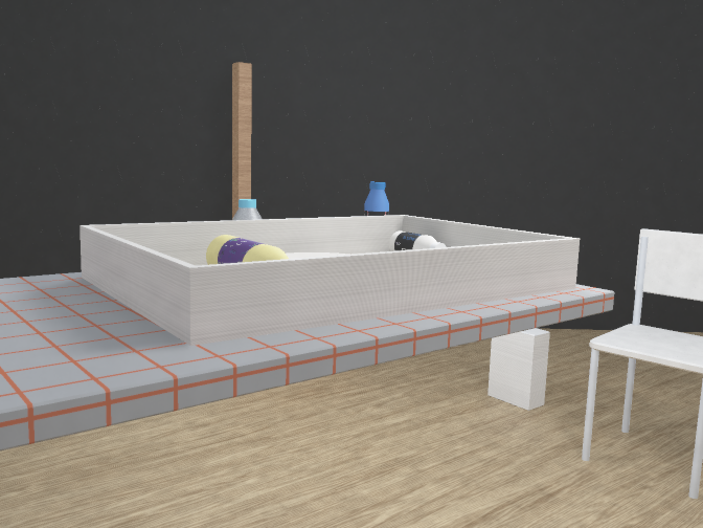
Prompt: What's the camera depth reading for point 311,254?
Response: approximately 1111 mm

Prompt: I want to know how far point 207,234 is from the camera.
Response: approximately 1039 mm

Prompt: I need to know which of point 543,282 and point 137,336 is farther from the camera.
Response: point 543,282

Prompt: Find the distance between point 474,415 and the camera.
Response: approximately 2871 mm

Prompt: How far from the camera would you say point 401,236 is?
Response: approximately 1189 mm

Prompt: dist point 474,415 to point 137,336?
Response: approximately 2416 mm

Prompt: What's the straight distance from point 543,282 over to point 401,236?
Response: approximately 327 mm

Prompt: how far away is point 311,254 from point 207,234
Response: approximately 177 mm

